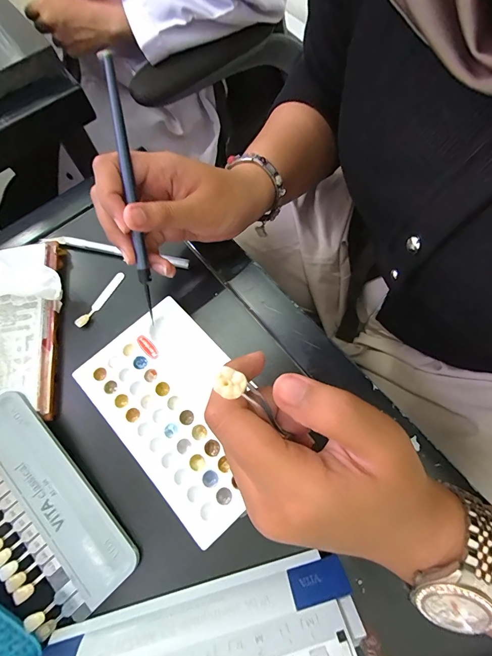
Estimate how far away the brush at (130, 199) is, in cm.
21.6
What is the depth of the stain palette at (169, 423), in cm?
24.1
